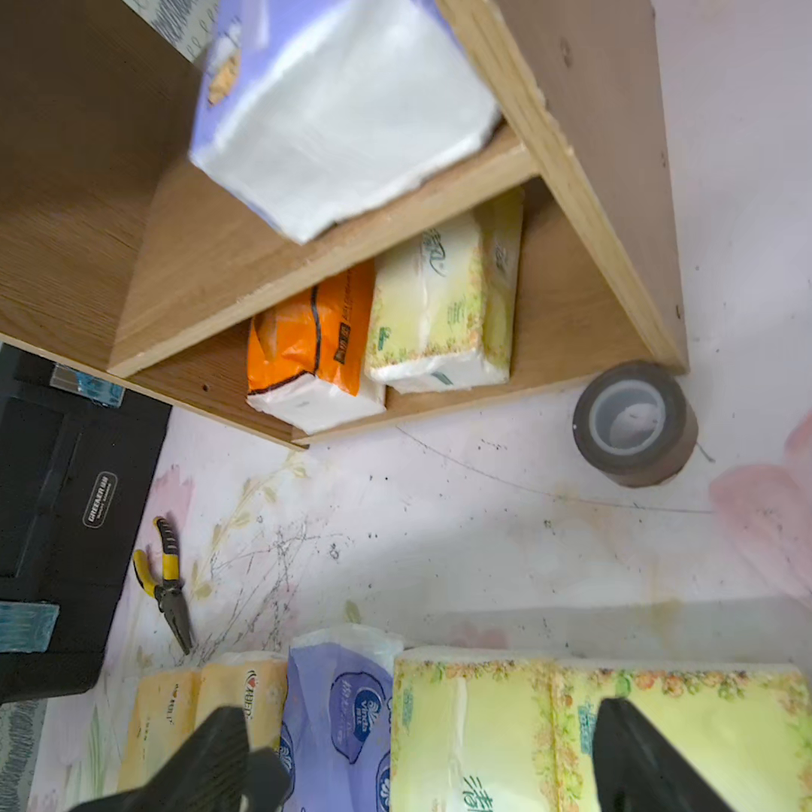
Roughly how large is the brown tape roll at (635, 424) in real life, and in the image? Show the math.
Physical span ≈ 6.1 cm
Edges: (604, 372), (663, 481)
Apparent span = √((663 - 604)² + (481 - 372)²) = 124 px
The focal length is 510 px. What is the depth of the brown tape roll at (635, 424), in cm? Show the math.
Distance = focal length × physical span / apparent span = 510 × 6.1 / 124 = 25.1 cm
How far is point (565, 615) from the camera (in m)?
0.28
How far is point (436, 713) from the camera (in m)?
0.25
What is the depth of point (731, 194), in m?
0.28
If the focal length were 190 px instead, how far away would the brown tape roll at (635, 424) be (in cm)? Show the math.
Distance = focal length × physical span / apparent span = 190 × 6.1 / 124 = 9.3 cm
